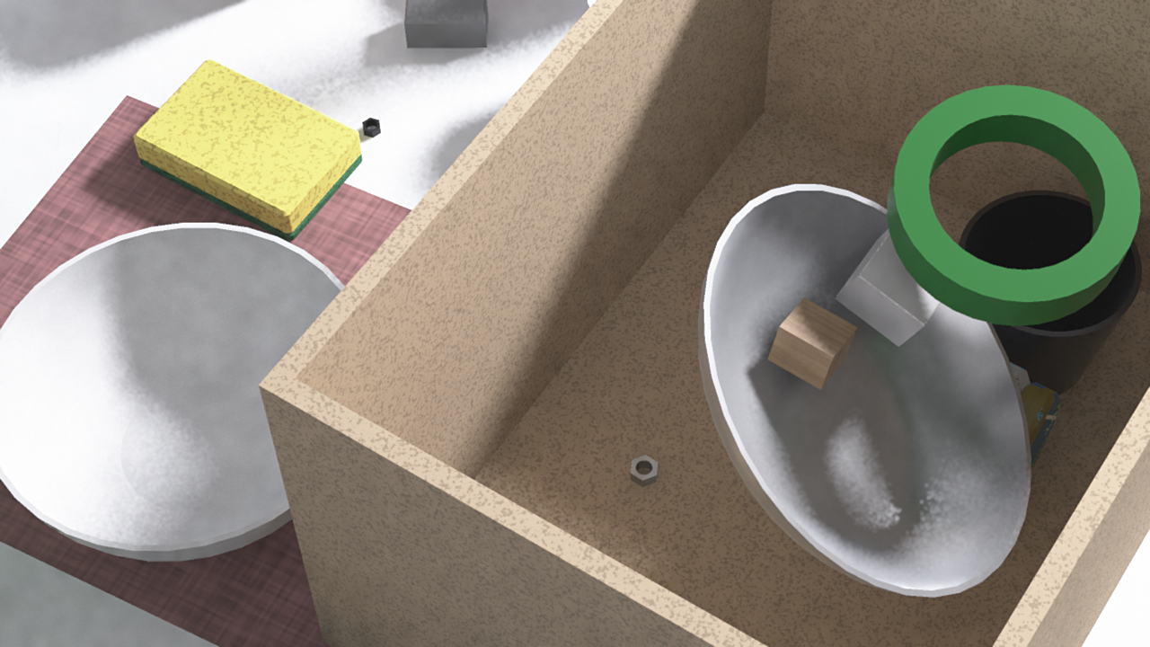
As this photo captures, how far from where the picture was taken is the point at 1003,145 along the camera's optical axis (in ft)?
3.637

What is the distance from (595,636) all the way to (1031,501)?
0.312m

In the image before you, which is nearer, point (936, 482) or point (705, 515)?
point (936, 482)

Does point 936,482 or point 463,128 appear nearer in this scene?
point 936,482

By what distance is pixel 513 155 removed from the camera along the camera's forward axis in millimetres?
931

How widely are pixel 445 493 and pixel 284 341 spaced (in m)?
0.305

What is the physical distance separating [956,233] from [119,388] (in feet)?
1.451

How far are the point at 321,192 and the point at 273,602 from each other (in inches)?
9.40

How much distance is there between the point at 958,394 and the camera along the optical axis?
39.51 inches

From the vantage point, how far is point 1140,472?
0.855 metres

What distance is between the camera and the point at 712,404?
884 mm

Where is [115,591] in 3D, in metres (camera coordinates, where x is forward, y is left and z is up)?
(1.043, 0.220, -0.128)

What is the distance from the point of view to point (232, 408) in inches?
43.18

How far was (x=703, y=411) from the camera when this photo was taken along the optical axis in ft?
3.581

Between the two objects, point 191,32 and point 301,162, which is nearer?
point 301,162

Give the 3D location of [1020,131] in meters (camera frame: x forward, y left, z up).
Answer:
(0.969, -0.198, 0.085)

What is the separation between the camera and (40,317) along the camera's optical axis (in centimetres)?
107.3
